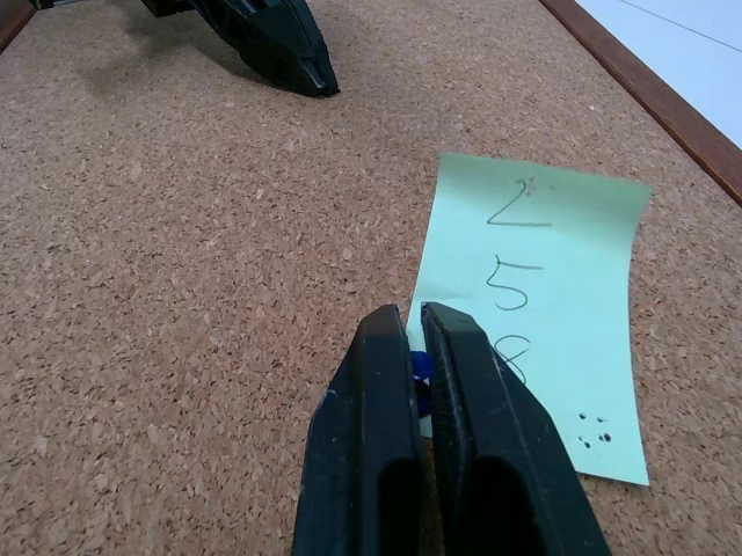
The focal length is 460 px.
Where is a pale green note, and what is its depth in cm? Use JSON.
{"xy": [526, 251], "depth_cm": 12.6}
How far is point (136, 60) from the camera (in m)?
0.187
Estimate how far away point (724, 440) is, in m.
0.094
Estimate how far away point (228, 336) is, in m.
0.104
